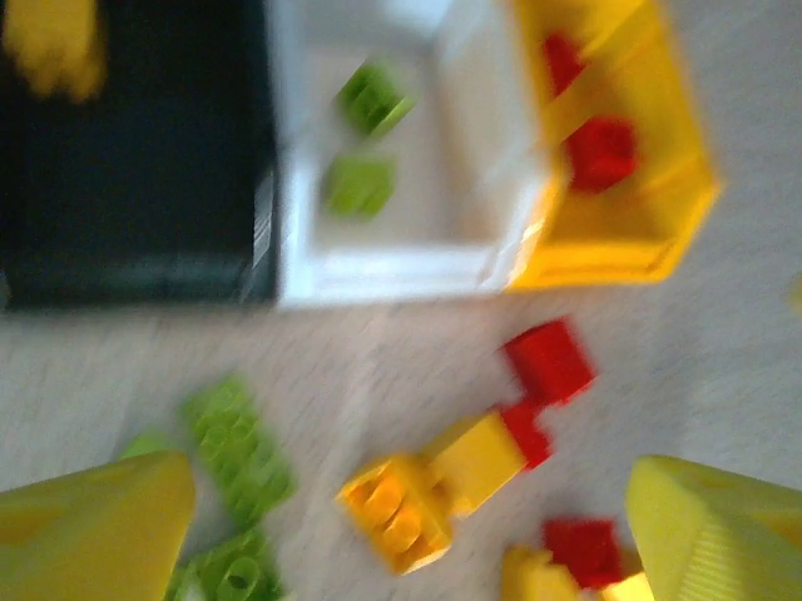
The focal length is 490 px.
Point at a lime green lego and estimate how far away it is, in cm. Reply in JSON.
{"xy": [243, 457], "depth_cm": 22.0}
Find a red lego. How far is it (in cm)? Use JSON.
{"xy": [553, 368], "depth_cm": 26.2}
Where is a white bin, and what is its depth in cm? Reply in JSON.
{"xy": [469, 153], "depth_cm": 27.8}
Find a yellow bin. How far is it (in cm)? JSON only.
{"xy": [642, 251], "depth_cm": 29.0}
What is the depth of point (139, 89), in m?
0.253
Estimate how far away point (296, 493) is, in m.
0.233
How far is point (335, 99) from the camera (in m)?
0.292
